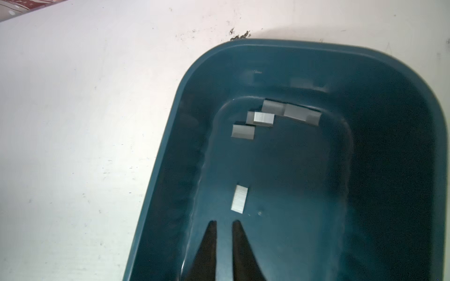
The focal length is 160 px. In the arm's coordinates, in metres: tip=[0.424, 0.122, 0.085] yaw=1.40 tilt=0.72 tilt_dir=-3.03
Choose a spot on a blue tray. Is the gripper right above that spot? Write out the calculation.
Blue tray: at (316, 61)
Going straight down, the gripper lands at: (238, 207)
Gap right in the image ~ 0.067 m
Gap up in the image ~ 0.104 m
Image right, in the arm's axes = (cos(yaw), sin(yaw)) = (cos(1.40), sin(1.40)) = (0.170, 0.985)
Image up, in the arm's axes = (-sin(yaw), cos(yaw)) = (-0.985, 0.170)
Move = gap right * image right + gap up * image up = 0.067 * (0.170, 0.985) + 0.104 * (-0.985, 0.170) = (-0.091, 0.084) m
Goal = tip + move = (0.424, 0.122) + (-0.091, 0.084) = (0.333, 0.206) m
Length of the move = sqrt((-0.091)**2 + 0.084**2) = 0.124 m
Lined up (within 0.02 m)? 0.124 >= 0.02, so no
